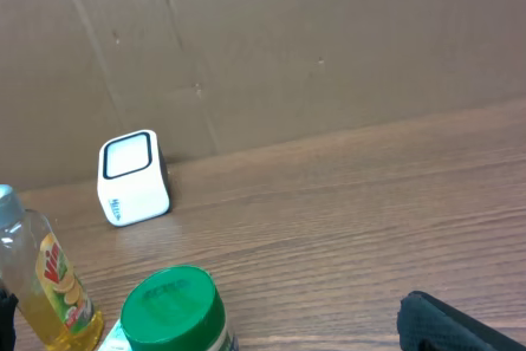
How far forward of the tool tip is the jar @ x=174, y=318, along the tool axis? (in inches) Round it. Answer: 4 in
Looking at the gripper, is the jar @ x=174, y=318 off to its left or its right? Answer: left
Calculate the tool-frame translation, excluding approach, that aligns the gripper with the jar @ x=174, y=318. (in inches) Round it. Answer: left by 1 in, down by 4 in
